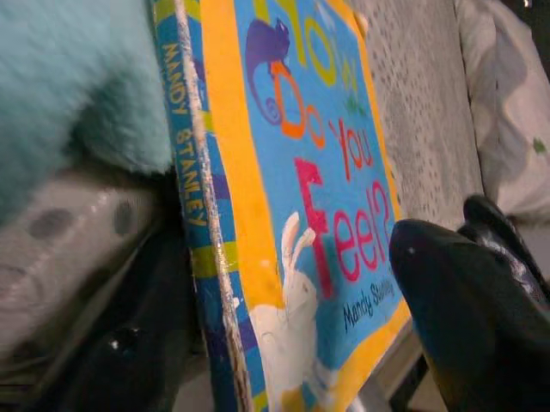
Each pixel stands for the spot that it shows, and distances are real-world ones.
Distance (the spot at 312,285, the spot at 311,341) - 17 mm
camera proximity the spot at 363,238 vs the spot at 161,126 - the spot at 161,126
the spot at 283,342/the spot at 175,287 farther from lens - the spot at 283,342
